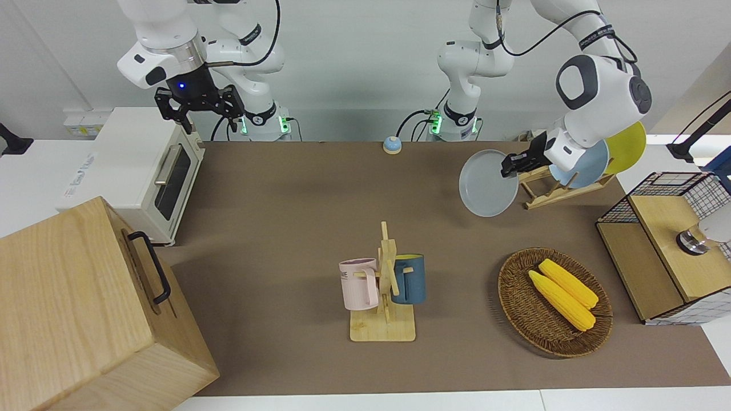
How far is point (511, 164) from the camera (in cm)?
84.7
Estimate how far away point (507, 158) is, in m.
0.855
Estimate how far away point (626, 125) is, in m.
0.667
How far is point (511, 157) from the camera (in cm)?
84.7
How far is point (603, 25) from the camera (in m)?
0.766
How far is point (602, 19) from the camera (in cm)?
76.6
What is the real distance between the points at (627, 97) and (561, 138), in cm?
13.4
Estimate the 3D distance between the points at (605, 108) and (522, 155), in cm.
20.6
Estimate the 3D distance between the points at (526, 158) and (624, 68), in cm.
25.3
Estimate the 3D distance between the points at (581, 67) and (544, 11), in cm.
19.0
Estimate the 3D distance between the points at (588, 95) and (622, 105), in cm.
6.3
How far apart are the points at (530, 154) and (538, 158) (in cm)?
2.2
